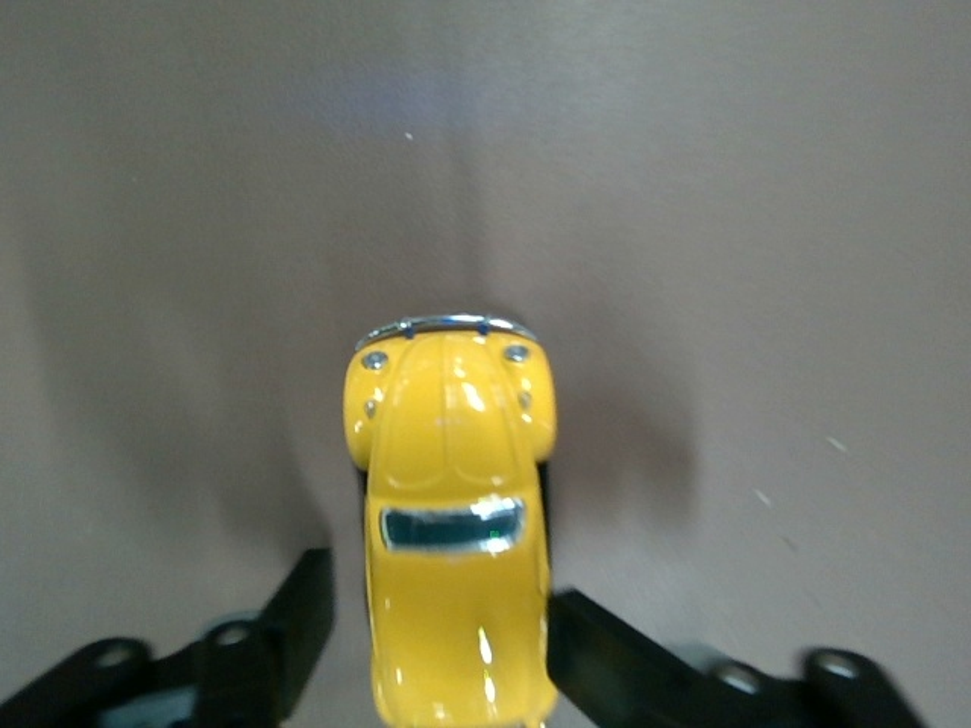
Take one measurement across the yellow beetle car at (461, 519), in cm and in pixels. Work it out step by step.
Physical span ≈ 3.7 cm
Opposite edges: (364, 521), (545, 519)
Span in the image = √((545 − 364)² + (521 − 519)²) = 181 px
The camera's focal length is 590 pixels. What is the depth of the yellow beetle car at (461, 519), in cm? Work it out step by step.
Depth = focal length × physical span / span in the image = 590 × 3.7 / 181 = 12.1 cm
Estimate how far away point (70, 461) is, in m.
0.14
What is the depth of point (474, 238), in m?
0.14
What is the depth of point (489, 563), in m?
0.12
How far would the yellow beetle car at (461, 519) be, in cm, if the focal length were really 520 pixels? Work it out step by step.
Depth = focal length × physical span / span in the image = 520 × 3.7 / 181 = 10.6 cm
